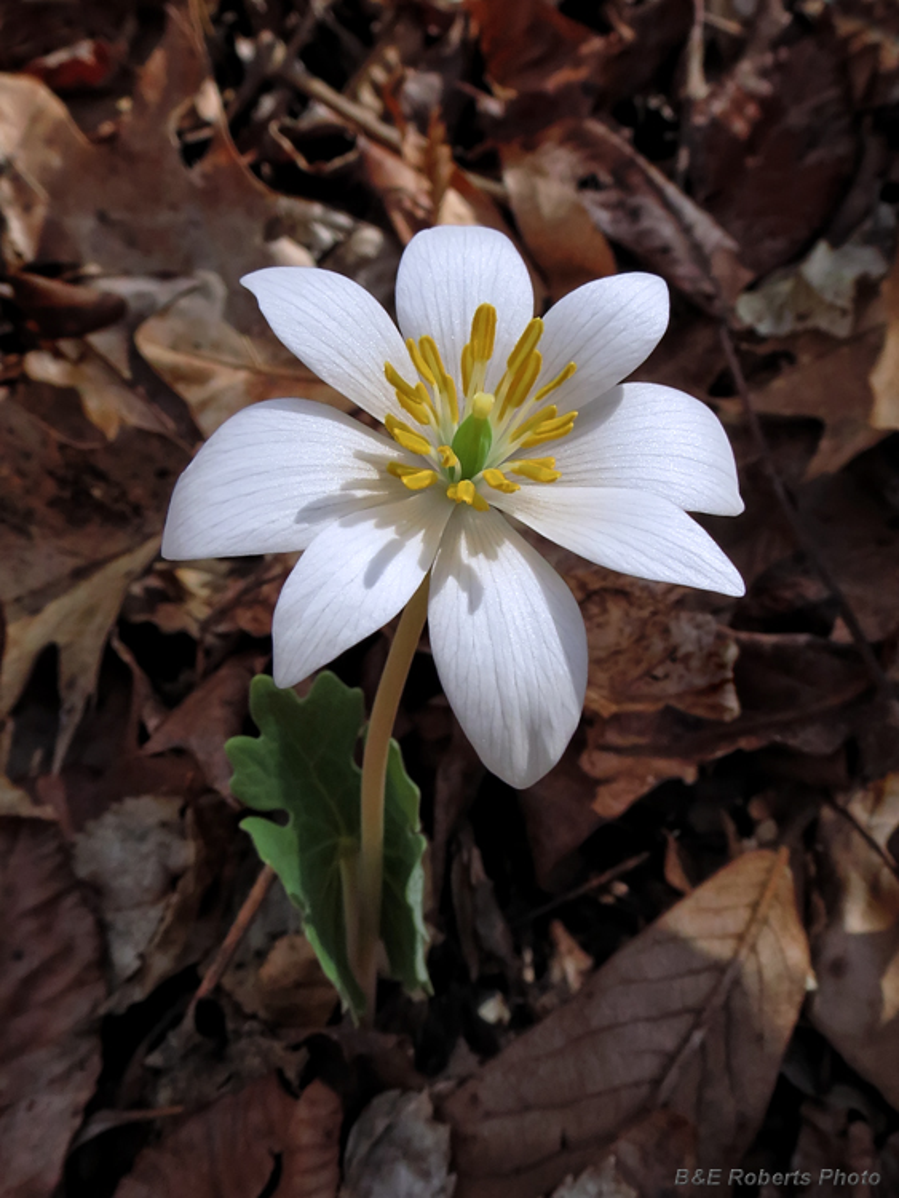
Jaw opening for the white flower at (465, 476)? Reply in plain English.
=> roughly 0.046 m
Width across the white petal at (505, 646), please. Reply in plain English.
=> About 0.012 m, judging by the image.
What size is the white petal at (505, 646) along its longest edge? Reply in plain English.
=> Best guess, 0.021 m.
distance from camera to the white petal at (505, 646)? Reply in plain English.
=> Depth: 0.078 m.
What distance separates the white flower at (465, 476) from the camera? Reply in plain English.
=> About 0.090 m.
